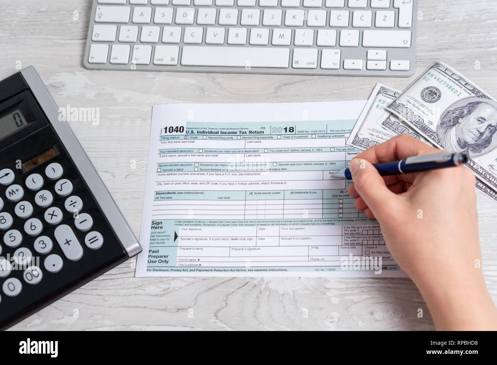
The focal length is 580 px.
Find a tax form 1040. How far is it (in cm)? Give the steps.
Pixel: (255, 194)
Endpoints: (148, 178), (377, 222)
Apparent span = sqrt((377 - 148)^2 + (222 - 178)^2) = 233 px
Physical span ≈ 18.9 cm
Depth = focal length * physical span / apparent span = 580 * 18.9 / 233 = 47.0 cm
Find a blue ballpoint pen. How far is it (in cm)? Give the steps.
Pixel: (412, 165)
Endpoints: (332, 176), (466, 157)
Apparent span = sqrt((466 - 332)^2 + (176 - 157)^2) = 135 px
Physical span ≈ 9.5 cm
Depth = focal length * physical span / apparent span = 580 * 9.5 / 135 = 40.8 cm
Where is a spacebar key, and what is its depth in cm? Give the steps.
Pixel: (235, 56)
Endpoints: (181, 55), (288, 57)
Apparent span = sqrt((288 - 181)^2 + (57 - 55)^2) = 107 px
Physical span ≈ 9.2 cm
Depth = focal length * physical span / apparent span = 580 * 9.2 / 107 = 49.9 cm
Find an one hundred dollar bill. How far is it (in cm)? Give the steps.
Pixel: (371, 118)
Endpoints: (359, 149), (387, 86)
Apparent span = sqrt((387 - 359)^2 + (149 - 86)^2) = 69 px
Physical span ≈ 5.7 cm
Depth = focal length * physical span / apparent span = 580 * 5.7 / 69 = 47.9 cm
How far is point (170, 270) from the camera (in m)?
0.458
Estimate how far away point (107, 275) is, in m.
0.460
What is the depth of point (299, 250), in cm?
45.4
